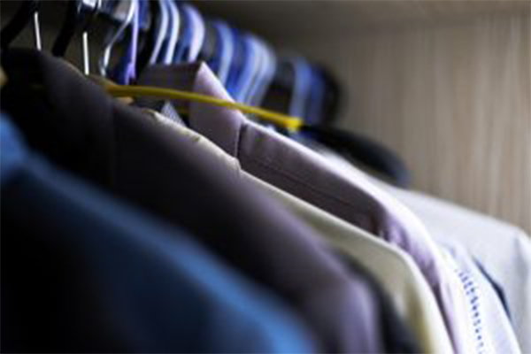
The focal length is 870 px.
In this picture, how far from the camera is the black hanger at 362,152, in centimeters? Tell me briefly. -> Roughly 96 centimeters.
